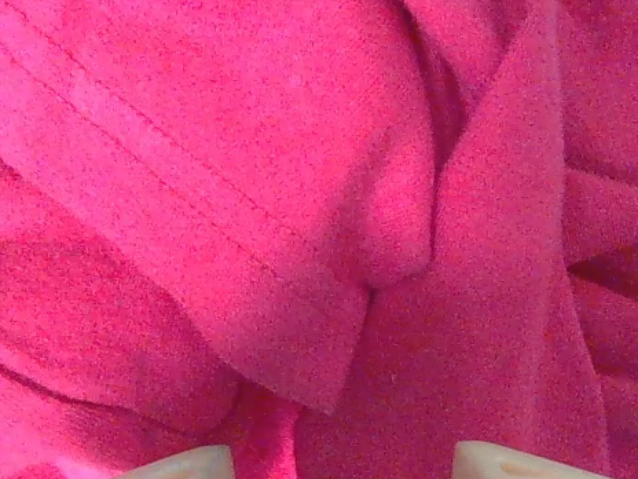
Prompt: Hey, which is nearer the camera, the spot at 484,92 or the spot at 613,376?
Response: the spot at 484,92

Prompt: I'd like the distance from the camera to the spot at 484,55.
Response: 92 mm

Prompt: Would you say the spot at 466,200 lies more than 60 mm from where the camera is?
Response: yes

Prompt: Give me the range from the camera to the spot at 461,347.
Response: 95 mm

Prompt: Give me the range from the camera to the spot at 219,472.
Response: 82 mm

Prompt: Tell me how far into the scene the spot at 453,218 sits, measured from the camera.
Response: 94 mm

